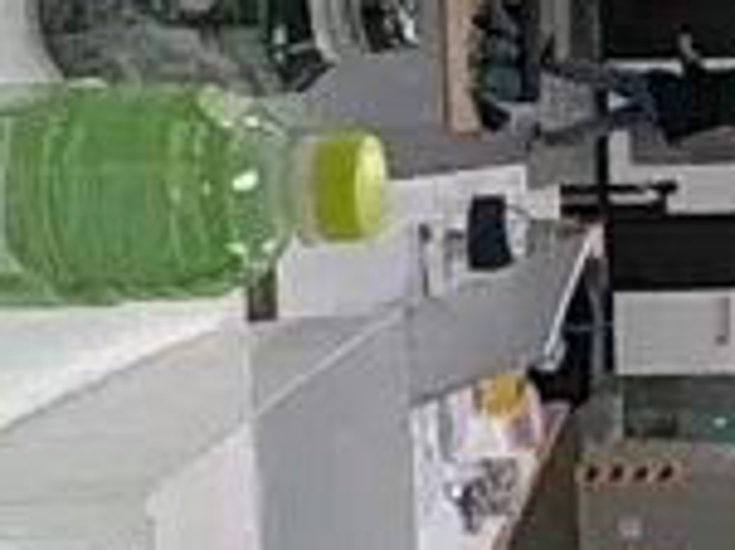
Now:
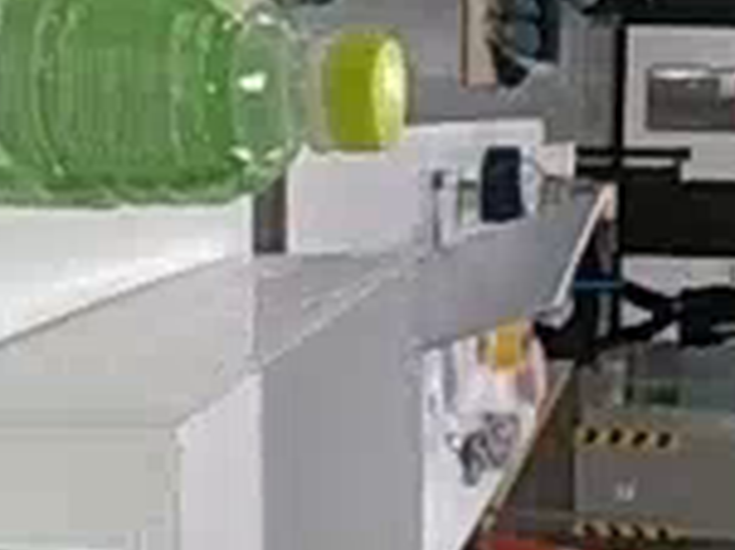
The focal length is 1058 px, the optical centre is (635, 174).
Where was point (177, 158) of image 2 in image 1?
[178, 257]
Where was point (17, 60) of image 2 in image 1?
[26, 177]
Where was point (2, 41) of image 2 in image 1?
[12, 160]
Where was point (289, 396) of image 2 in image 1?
[289, 463]
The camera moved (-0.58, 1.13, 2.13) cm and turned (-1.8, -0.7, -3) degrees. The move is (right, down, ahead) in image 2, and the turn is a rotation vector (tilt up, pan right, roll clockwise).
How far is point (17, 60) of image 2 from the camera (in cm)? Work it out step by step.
Same point in image 1: (26, 177)
Lens distortion: small
Corrected for the turn = (26, 177) rotated by (1.8, 0.7, 3) degrees = (44, 113)
Parallax in y = 113 − 60 = 53 px
Pixels from centre = 113 − 174 = -61 px
Depth = (focal length × move down − pixels from centre × move ahead) ÷ parallax = (1058 × 1.13 − (-61) × 2.13) ÷ 53 = (1195.54 − (-129.93)) ÷ 53 = 1325.47 ÷ 53 = 25.0 cm
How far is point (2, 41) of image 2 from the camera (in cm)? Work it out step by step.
Same point in image 1: (12, 160)
Lens distortion: small
Corrected for the turn = (12, 160) rotated by (1.8, 0.7, 3) degrees = (31, 95)
Parallax in y = 95 − 41 = 54 px
Pixels from centre = 95 − 174 = -79 px
Depth = (focal length × move down − pixels from centre × move ahead) ÷ parallax = (1058 × 1.13 − (-79) × 2.13) ÷ 54 = (1195.54 − (-168.27)) ÷ 54 = 1363.81 ÷ 54 = 25.3 cm
